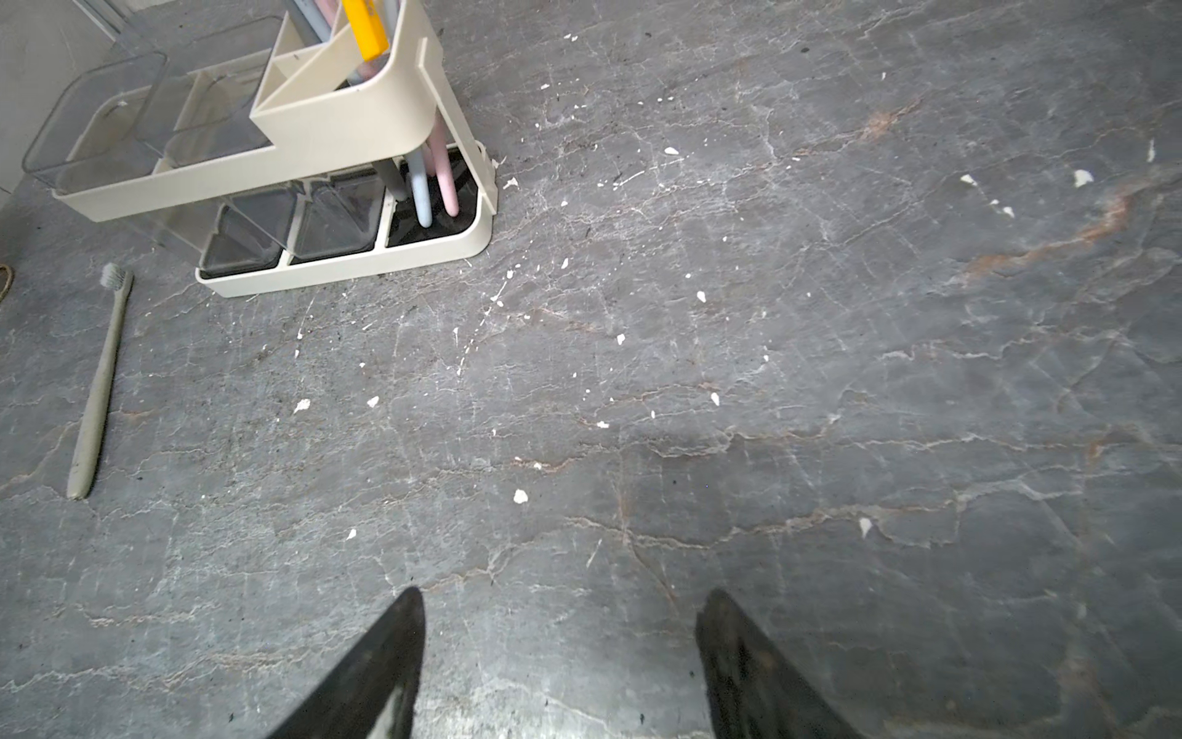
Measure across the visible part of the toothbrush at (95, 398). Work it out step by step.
Actual size ≈ 18.2 cm
Edges: (79, 498), (118, 266)
Apparent size = √((118 - 79)² + (498 - 266)²) = 235 px
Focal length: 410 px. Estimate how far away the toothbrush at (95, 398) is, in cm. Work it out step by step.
Depth = focal length · actual size / apparent size = 410 · 18.2 / 235 = 31.8 cm
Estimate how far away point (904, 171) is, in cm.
23.2
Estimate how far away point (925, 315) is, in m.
0.204
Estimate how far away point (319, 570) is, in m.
0.226
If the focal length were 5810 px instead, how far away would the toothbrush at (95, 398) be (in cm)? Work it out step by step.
Depth = focal length · actual size / apparent size = 5810 · 18.2 / 235 = 450.0 cm
